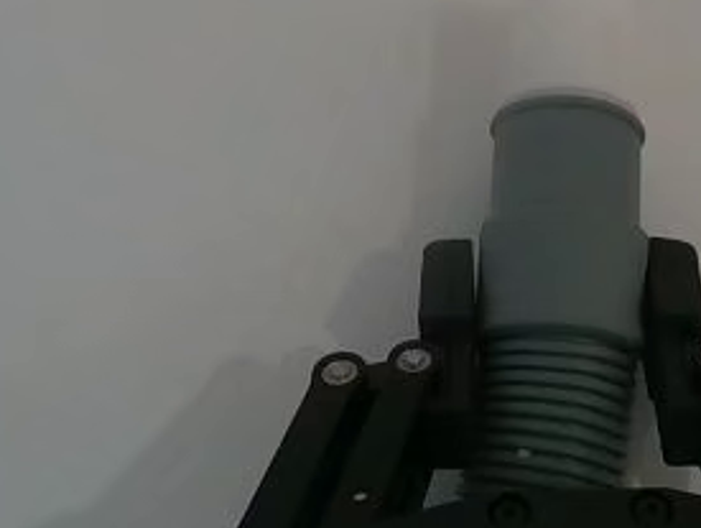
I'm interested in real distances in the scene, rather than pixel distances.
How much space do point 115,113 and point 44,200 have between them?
0.067ft

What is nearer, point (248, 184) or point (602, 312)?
point (602, 312)

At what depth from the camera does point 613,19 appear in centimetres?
19.5

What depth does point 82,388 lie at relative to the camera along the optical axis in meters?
0.173

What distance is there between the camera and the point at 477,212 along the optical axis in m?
0.188

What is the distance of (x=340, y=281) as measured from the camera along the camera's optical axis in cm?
18.1

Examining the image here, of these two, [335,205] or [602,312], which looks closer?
[602,312]

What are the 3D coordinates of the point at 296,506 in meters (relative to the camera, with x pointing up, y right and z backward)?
(-0.030, -0.006, -0.132)

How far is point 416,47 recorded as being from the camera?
0.653 ft

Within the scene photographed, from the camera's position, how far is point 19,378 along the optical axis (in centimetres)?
17.4

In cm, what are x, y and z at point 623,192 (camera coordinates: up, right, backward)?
(1.2, 4.5, -16.3)

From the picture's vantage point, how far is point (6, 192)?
18.7 centimetres

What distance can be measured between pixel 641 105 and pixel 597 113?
24 millimetres

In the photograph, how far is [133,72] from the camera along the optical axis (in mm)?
196

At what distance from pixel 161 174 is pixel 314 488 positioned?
74 millimetres

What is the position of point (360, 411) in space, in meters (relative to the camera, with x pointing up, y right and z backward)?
(-0.021, 0.002, -0.150)

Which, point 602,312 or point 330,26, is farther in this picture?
point 330,26

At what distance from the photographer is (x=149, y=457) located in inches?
6.66

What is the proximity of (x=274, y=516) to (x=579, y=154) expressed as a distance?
0.247 ft

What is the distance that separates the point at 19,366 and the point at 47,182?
33 millimetres

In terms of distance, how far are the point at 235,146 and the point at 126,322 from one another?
37mm
